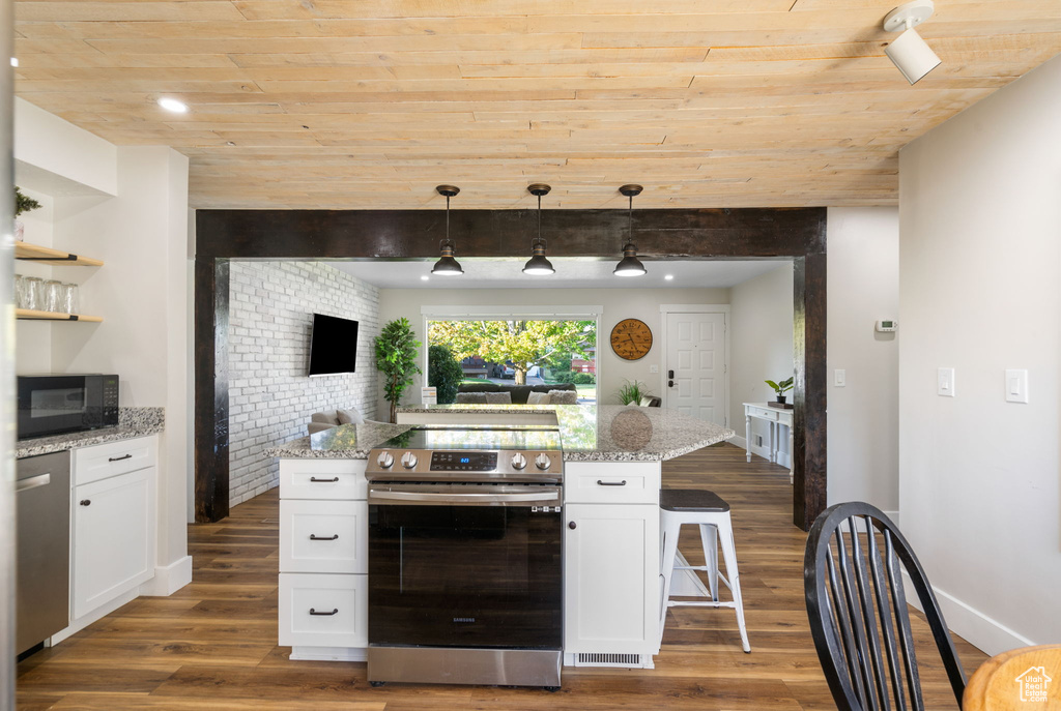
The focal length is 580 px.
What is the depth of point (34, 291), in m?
2.500
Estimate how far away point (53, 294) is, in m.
2.611
